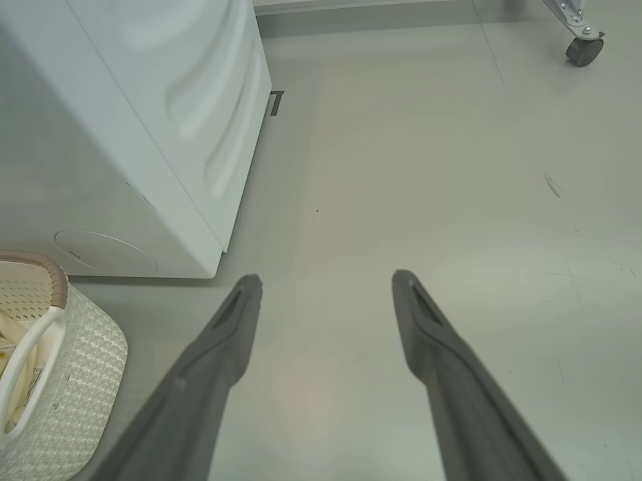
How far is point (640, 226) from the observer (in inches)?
16.76

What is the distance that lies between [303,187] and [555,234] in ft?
1.199

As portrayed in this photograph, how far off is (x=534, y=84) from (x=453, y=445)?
741 millimetres

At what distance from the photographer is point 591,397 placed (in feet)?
1.065

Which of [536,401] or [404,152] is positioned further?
[404,152]

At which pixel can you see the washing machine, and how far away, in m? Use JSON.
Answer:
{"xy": [122, 133], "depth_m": 0.263}

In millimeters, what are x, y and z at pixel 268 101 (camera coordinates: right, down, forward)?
(-101, -269, 637)

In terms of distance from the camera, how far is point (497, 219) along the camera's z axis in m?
0.456

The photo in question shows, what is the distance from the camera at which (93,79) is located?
233mm

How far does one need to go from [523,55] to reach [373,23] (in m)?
0.349

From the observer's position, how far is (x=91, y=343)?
33.3 centimetres

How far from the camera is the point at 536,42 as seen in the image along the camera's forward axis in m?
0.674

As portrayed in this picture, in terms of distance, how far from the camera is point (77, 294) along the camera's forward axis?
33.0 centimetres

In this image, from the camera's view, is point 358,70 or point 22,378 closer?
point 22,378

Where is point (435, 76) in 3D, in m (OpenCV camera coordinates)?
(0.228, -0.328, 0.644)

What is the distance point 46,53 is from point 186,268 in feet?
0.847

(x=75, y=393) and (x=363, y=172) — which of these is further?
(x=363, y=172)

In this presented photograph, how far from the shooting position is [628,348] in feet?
1.135

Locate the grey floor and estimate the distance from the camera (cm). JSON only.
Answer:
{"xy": [468, 168], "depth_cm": 51.2}
